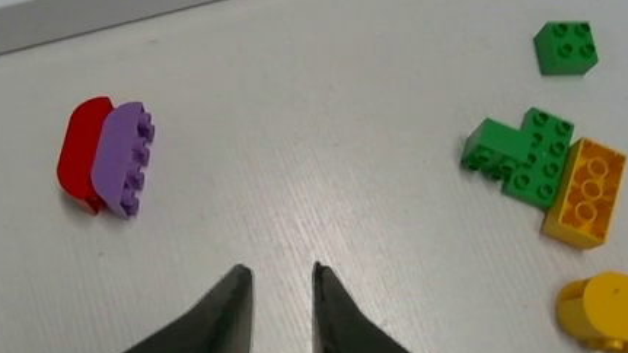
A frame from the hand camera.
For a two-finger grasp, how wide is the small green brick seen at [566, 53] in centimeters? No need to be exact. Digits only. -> 4
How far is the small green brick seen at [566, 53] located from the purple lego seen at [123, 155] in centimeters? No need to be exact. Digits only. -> 29
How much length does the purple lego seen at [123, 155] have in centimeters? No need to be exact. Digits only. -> 6
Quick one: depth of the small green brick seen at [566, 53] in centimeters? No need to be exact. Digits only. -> 38
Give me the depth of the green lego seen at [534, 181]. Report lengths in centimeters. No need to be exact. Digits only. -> 36
